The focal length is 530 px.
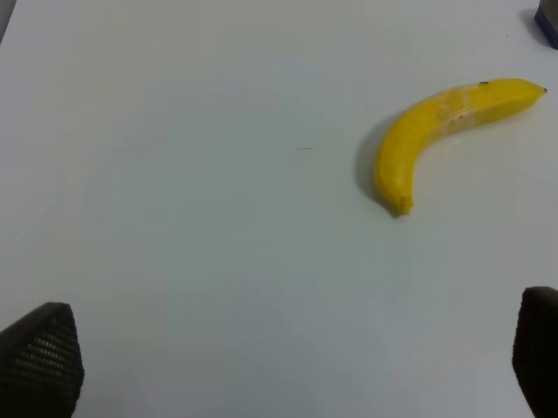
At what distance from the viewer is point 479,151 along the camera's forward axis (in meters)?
0.45

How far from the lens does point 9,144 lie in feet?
1.51

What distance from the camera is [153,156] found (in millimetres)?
454

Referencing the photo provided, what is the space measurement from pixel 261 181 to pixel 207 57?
16.1 centimetres

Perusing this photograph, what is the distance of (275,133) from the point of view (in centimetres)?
46.8

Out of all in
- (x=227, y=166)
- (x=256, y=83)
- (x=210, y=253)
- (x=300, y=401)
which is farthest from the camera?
(x=256, y=83)

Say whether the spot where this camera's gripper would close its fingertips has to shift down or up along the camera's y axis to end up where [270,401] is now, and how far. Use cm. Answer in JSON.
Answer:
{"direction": "down", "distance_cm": 9.5}

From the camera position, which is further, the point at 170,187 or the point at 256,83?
the point at 256,83

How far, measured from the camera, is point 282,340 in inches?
14.37

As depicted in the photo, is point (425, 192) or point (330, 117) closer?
point (425, 192)

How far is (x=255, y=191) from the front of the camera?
17.08 inches

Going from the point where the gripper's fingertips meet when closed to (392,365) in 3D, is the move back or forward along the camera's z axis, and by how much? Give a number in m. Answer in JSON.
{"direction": "forward", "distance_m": 0.235}

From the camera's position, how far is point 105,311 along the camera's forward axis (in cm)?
37.7

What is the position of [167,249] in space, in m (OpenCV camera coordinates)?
(-0.086, 0.030, 0.404)

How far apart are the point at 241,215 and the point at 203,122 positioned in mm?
106

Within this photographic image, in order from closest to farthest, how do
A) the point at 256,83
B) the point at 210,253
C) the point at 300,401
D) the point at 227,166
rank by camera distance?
the point at 300,401
the point at 210,253
the point at 227,166
the point at 256,83

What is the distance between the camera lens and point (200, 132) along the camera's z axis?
46.8 centimetres

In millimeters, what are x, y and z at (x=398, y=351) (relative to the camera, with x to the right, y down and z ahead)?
(79, 95, 360)

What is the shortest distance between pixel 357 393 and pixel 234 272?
120 mm

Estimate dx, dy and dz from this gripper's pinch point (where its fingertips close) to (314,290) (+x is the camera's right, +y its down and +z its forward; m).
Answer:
(0.020, 0.030, 0.265)

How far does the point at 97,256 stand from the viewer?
1.316 ft

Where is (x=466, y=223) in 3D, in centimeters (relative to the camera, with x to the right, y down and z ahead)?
(14.3, 1.0, 41.5)

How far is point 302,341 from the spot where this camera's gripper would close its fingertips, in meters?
0.25

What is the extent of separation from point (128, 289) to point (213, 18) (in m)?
0.31

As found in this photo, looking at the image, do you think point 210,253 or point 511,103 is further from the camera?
point 511,103

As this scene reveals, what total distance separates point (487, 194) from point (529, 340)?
338 mm

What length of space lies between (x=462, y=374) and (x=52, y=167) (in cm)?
35.4
